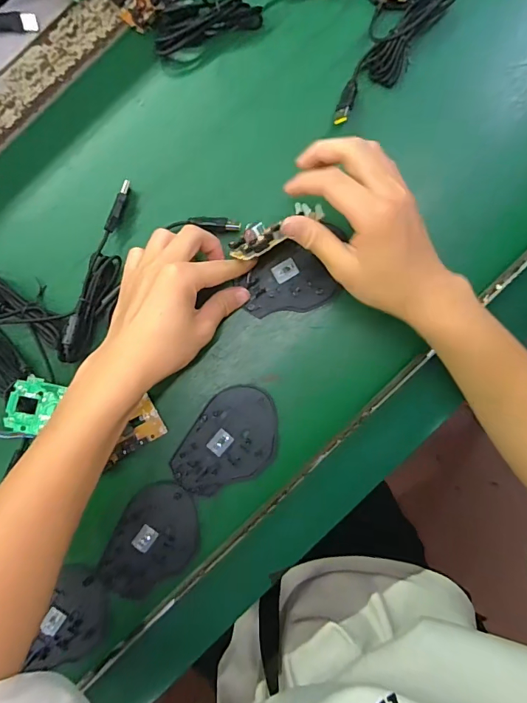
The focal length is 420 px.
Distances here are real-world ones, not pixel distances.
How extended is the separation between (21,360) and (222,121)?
290mm

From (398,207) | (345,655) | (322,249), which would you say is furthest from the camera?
(345,655)

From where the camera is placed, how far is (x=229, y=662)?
20.56 inches

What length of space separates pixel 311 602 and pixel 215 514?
0.236 meters

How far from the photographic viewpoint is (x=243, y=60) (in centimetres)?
38.9

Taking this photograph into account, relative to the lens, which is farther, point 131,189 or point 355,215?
point 131,189

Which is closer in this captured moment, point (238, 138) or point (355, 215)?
point (355, 215)

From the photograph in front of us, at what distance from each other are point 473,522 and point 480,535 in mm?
33

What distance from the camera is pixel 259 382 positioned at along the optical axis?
0.385 m

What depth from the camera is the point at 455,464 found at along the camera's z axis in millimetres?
1120

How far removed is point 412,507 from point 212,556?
86.1 cm

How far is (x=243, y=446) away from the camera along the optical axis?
1.260 ft

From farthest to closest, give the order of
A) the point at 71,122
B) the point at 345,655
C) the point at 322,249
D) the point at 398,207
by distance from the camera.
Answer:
the point at 345,655 > the point at 71,122 > the point at 322,249 > the point at 398,207

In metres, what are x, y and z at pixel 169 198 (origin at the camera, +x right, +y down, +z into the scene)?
(-0.089, -0.144, 0.395)

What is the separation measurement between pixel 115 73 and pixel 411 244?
313 mm

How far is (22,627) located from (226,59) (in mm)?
482

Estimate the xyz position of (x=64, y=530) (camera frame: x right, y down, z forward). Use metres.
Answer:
(-0.140, 0.126, 0.294)

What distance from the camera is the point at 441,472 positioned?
1106 mm

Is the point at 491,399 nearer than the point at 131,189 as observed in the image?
Yes

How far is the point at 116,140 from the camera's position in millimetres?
384

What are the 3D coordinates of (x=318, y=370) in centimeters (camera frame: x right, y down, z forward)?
(5.1, 1.7, 38.8)

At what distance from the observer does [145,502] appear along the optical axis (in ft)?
1.256

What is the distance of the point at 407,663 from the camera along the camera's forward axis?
33.5 centimetres
